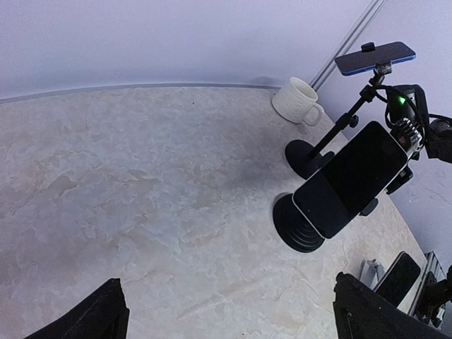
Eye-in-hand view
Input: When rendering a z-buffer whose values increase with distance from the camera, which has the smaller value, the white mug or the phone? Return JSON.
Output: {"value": "the phone"}
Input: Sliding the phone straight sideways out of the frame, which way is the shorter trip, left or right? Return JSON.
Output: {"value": "right"}
